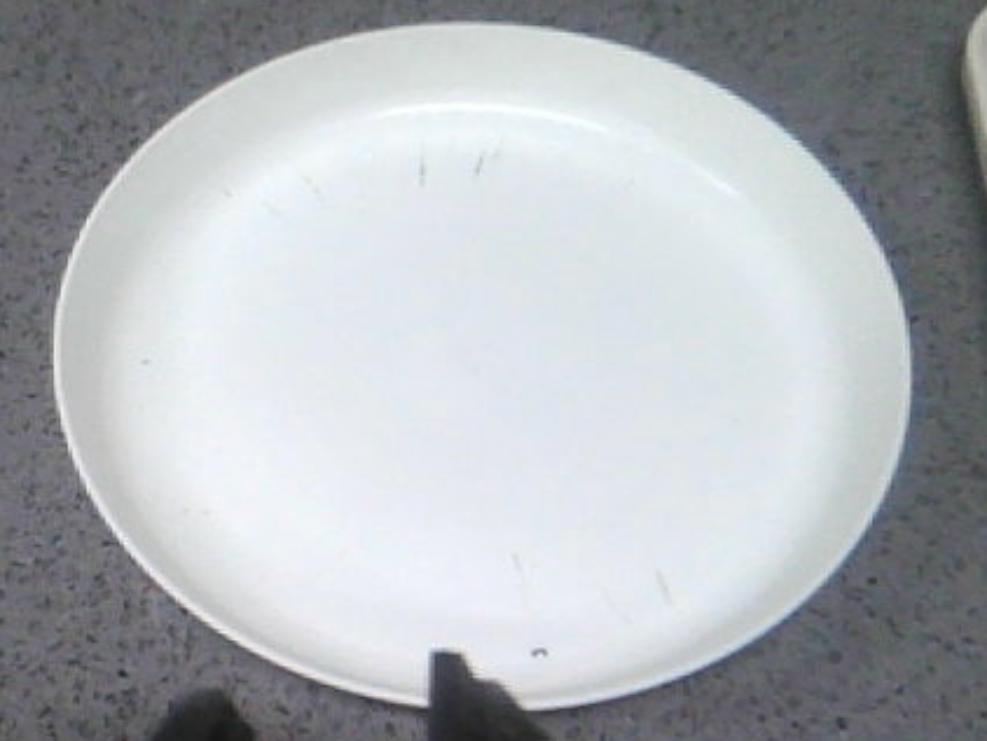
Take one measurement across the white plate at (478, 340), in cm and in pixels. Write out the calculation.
True span ~ 18.1 cm
Edge pixels: (54, 349), (909, 380)
Apparent span = sqrt((909 - 54)**2 + (380 - 349)**2) = 856 px
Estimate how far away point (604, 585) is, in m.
0.238
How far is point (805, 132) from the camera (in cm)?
30.5
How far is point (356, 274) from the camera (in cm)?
28.4
